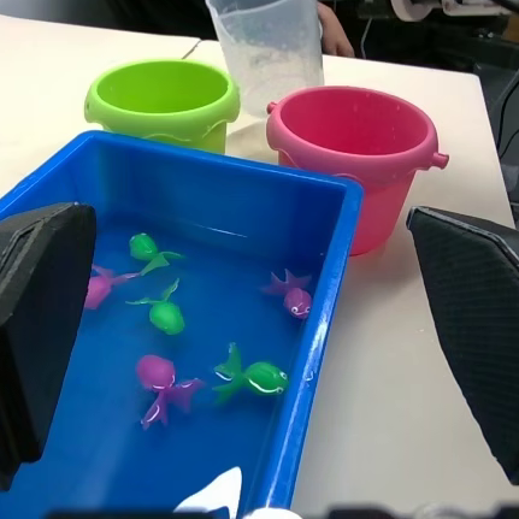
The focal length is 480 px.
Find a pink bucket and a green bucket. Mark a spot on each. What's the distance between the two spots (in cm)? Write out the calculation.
Pink bucket: at (366, 136), depth ~ 36.6 cm
Green bucket: at (178, 102), depth ~ 41.5 cm
Difference in the image plane ~ 15.5 cm
Depth difference = 41.5 - 36.6 = 4.9 cm
Straight-line distance = sqrt(difference in the image plane**2 + depth difference**2) = sqrt(15.5**2 + 4.9**2) = 16.3 cm
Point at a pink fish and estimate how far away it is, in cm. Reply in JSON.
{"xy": [296, 296], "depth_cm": 29.1}
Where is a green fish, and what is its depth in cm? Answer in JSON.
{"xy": [261, 377], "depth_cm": 24.6}
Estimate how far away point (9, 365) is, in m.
0.06
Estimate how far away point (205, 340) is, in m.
0.27
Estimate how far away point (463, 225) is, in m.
0.08
